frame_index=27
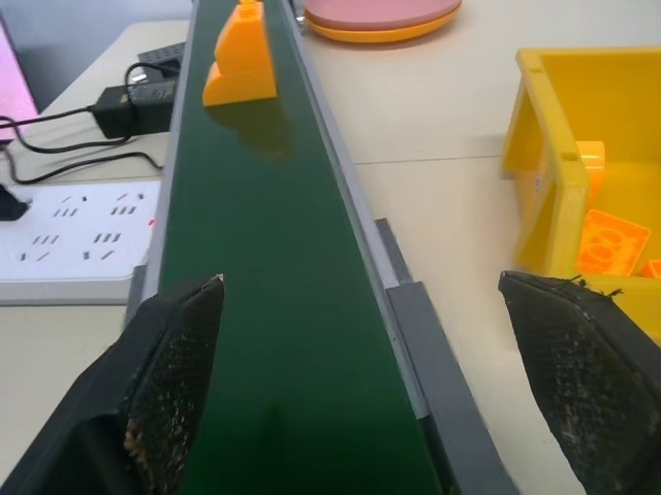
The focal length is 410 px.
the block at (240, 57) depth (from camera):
24.9 centimeters
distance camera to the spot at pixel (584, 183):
17.1 centimeters
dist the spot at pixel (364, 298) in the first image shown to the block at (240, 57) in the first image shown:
18.0 centimeters
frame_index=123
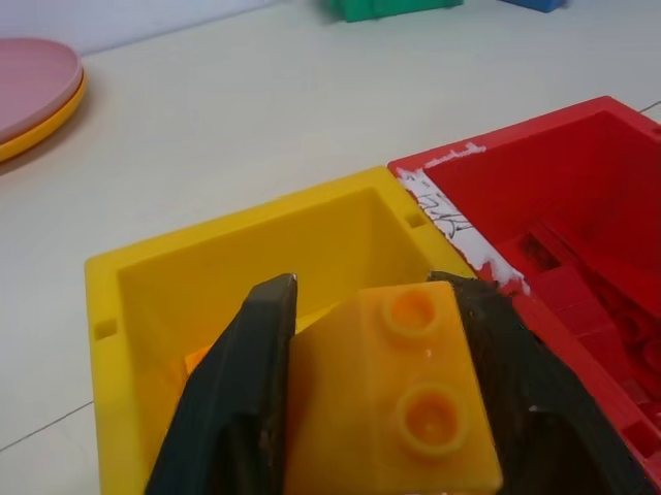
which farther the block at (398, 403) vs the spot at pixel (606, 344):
the spot at pixel (606, 344)
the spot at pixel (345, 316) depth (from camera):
7.6 centimeters
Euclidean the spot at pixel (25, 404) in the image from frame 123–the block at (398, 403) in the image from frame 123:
22.0 centimeters
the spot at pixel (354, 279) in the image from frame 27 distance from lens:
15.7 centimeters
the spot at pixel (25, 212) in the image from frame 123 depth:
29.5 centimeters
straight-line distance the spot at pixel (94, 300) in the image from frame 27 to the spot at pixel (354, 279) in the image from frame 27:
17.6 centimeters
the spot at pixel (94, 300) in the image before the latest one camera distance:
24.5 centimeters
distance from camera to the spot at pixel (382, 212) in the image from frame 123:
16.9 centimeters
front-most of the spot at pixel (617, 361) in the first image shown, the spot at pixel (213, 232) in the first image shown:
the spot at pixel (617, 361) in the first image shown
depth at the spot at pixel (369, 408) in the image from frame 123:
6.5 centimeters
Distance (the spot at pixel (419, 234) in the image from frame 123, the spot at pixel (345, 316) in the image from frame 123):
8.4 centimeters
